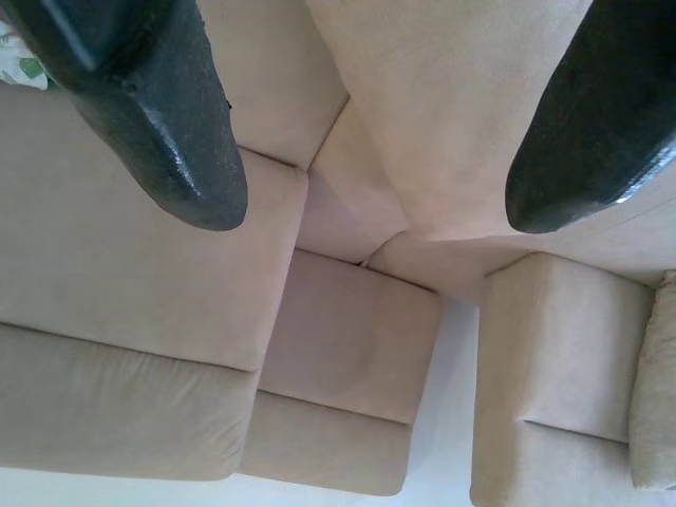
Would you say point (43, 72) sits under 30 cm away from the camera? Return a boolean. False
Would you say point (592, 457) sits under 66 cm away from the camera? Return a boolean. False
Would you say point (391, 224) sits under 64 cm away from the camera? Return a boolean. False
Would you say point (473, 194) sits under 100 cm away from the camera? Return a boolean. True
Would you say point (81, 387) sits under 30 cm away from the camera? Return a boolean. False
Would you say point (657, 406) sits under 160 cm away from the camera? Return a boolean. True
